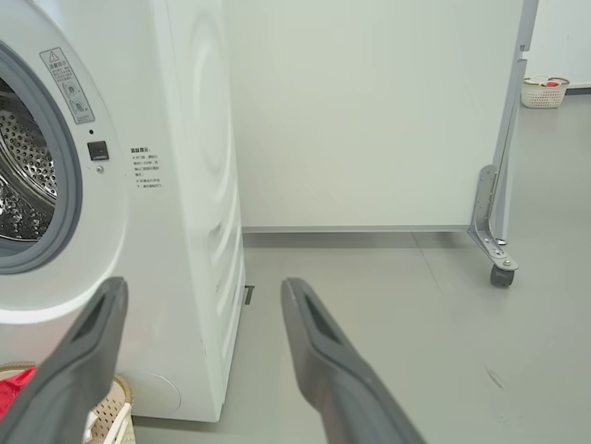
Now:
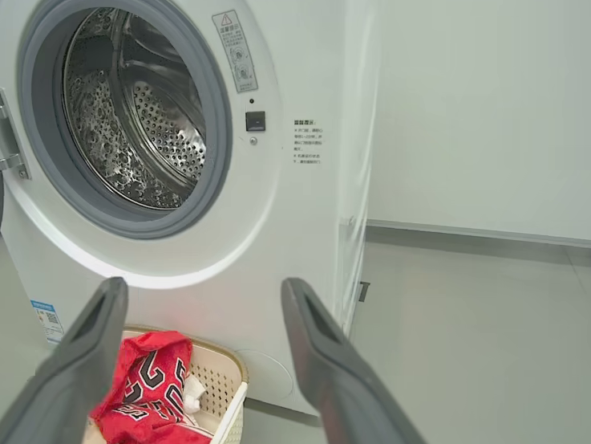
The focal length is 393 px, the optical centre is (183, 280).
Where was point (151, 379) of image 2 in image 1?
hidden
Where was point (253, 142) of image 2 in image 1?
[100, 170]
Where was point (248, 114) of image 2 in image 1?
[90, 144]
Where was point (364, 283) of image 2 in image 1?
[249, 286]
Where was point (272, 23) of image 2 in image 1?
[94, 60]
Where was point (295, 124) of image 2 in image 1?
[132, 152]
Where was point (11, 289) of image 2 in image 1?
out of view
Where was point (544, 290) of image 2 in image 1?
[398, 273]
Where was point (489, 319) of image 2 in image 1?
[355, 305]
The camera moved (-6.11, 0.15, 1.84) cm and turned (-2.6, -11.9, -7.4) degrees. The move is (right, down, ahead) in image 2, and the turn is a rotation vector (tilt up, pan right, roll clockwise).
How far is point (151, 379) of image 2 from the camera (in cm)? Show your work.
Match in image 1: hidden, so can't triangulate
Depth by eye ~ 57.9 cm
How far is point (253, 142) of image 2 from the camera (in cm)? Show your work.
Match in image 1: (100, 170)
Lens distortion: small
Corrected for the turn = (100, 170) rotated by (2.6, 11.9, 7.4) degrees = (198, 148)
Shift in x = 198 - 253 = -55 px
Pixels from centre = 198 - 183 = 15 px
Depth = (focal length * move right - pixels from centre * move ahead) / shift = (393 * (-6.11) - 15 * 1.84) / (-55) = (-2401.23 - 27.6) / (-55) = -2428.83 / (-55) = 44.2 cm
